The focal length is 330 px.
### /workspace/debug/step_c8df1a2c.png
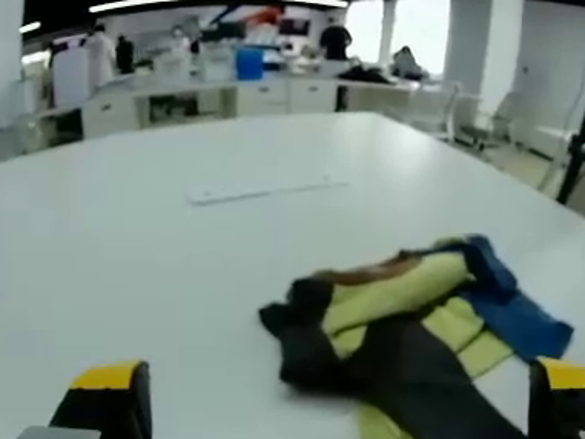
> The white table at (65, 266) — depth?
About 14.1in
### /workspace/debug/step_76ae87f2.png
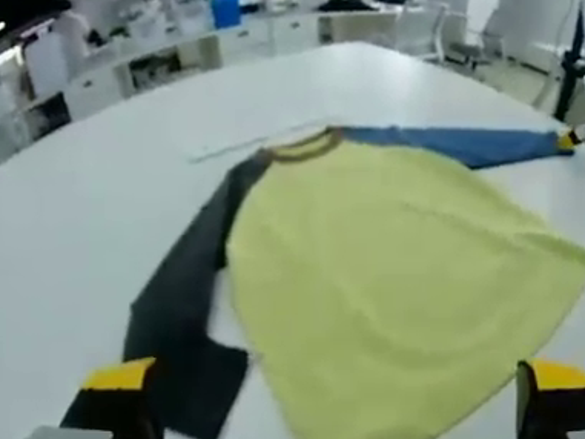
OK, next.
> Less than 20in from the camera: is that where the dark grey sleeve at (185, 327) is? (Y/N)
Y
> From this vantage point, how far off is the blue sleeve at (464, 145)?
About 18.1in
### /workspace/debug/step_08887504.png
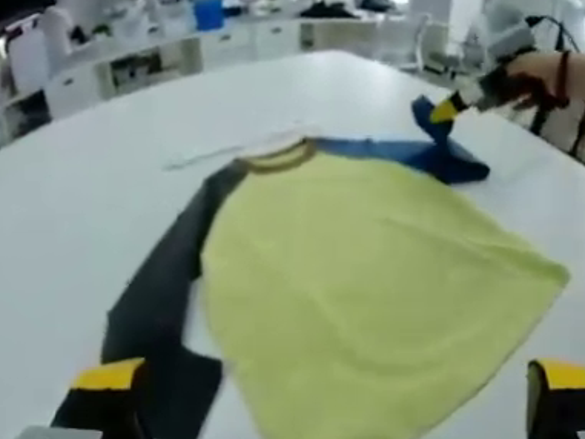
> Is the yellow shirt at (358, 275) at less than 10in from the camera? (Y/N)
N
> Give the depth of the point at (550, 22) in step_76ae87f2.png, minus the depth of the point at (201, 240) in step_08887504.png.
93.6in
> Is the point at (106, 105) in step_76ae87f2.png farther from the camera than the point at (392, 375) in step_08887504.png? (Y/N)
Y
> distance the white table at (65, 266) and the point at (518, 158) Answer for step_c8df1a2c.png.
About 184.7in
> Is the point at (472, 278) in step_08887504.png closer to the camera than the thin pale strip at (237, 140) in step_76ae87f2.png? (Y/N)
Y
